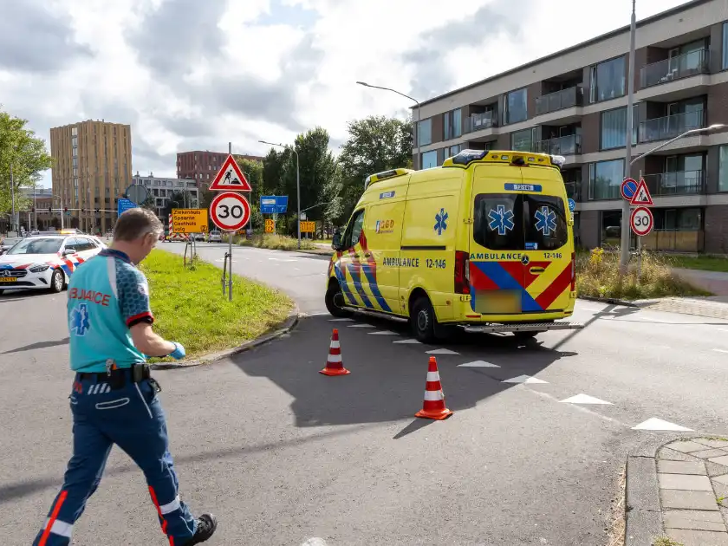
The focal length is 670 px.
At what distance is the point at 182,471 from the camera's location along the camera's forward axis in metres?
4.60

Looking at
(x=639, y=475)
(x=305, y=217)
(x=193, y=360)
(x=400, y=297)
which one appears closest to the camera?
(x=639, y=475)

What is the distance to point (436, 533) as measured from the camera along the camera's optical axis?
141 inches

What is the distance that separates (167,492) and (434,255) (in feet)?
21.6

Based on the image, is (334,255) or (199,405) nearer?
(199,405)

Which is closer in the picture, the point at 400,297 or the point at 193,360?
the point at 193,360

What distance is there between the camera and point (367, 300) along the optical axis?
1161cm

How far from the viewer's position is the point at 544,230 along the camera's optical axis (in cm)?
929

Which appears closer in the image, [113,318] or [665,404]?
[113,318]

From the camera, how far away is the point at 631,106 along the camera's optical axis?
18.7 meters

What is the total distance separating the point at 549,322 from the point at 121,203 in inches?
757

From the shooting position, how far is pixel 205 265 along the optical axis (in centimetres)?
2654

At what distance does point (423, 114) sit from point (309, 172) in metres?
20.4

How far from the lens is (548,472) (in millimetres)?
4442

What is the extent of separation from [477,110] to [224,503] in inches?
1912

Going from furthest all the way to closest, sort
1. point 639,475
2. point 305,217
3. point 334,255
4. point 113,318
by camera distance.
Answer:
point 305,217
point 334,255
point 639,475
point 113,318

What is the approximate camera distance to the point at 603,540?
3444 millimetres

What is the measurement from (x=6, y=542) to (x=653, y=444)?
13.8 ft

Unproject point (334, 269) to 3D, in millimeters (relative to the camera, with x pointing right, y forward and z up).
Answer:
(-547, 12898, 58)

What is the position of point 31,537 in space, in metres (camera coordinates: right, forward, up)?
(-1.75, 3.65, -1.40)

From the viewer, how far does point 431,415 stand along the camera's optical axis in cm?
581

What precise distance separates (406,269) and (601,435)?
5.22 meters

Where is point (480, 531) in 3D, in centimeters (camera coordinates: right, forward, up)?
(63, 358, -139)
